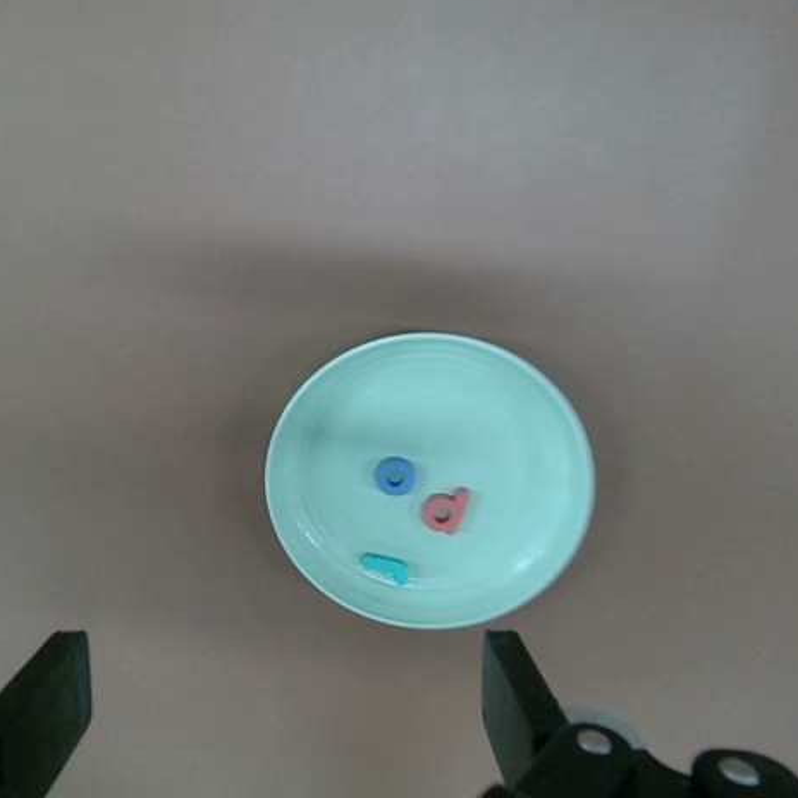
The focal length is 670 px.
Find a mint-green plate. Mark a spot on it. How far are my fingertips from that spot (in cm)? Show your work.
Where the fingertips would meet: at (288, 644), depth ≈ 16.4 cm
Mint-green plate: at (453, 403), depth ≈ 41.0 cm
Ahead = object depth - fingertip depth = 41.0 - 16.4 = 24.6 cm
Right of the fingertips ≈ 8.6 cm
Down from the fingertips ≈ -5.6 cm
Straight-line distance = sqrt(ahead^2 + right^2 + down^2) = sqrt(24.6^2 + 8.6^2 + (-5.6)^2) = 26.7 cm
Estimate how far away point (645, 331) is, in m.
0.39
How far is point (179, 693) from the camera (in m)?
0.51
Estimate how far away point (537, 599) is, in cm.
45.1
